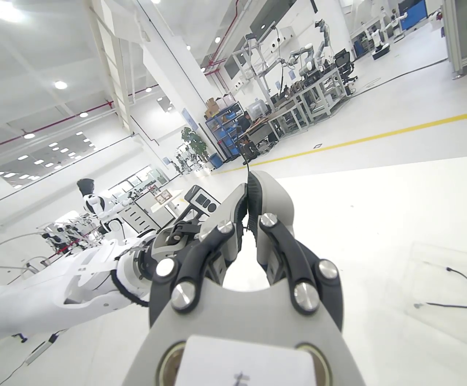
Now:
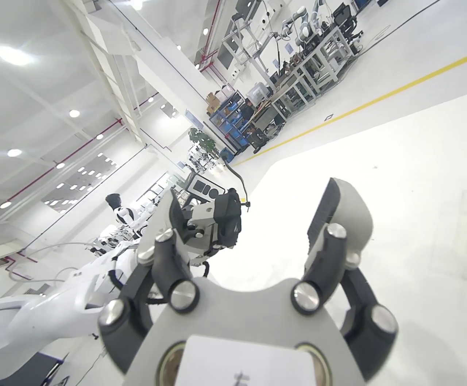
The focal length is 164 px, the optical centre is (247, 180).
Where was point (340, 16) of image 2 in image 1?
[341, 59]
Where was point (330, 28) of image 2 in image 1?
[331, 68]
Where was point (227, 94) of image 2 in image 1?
[228, 102]
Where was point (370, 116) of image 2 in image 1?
[352, 153]
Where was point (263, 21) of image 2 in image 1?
[273, 45]
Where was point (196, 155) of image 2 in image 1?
[184, 154]
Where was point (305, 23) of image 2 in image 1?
[310, 58]
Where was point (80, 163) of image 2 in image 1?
[54, 138]
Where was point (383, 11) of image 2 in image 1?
[376, 64]
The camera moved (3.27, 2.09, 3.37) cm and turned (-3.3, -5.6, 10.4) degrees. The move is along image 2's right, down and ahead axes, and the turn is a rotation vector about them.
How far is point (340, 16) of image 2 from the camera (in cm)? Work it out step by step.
Match in image 1: (341, 59)
Lens distortion: small
Corrected for the turn = (341, 59) rotated by (3.3, 5.6, -10.4) degrees = (341, 17)
Parallax in x = 341 - 340 = 1 px, too small to triangulate
Depth ~ 390.8 cm
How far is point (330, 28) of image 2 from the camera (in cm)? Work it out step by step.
Match in image 1: (331, 68)
Lens distortion: small
Corrected for the turn = (331, 68) rotated by (3.3, 5.6, -10.4) degrees = (332, 31)
Parallax in y = 31 - 28 = 3 px, too small to triangulate
Depth ~ 341.8 cm
